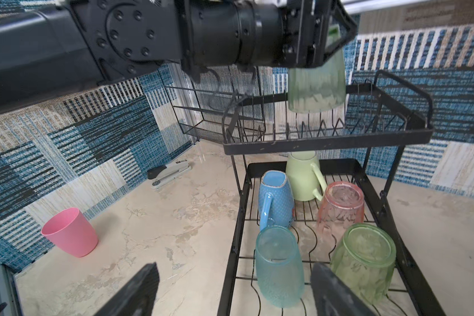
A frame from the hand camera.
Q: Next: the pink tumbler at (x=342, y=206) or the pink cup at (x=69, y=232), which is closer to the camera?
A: The pink tumbler
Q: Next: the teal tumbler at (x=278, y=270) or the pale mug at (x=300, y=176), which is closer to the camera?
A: The teal tumbler
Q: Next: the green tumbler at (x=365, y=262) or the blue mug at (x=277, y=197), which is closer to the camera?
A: The green tumbler
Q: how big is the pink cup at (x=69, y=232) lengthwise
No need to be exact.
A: ~0.12 meters
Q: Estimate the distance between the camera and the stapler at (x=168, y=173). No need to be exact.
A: ~0.68 meters
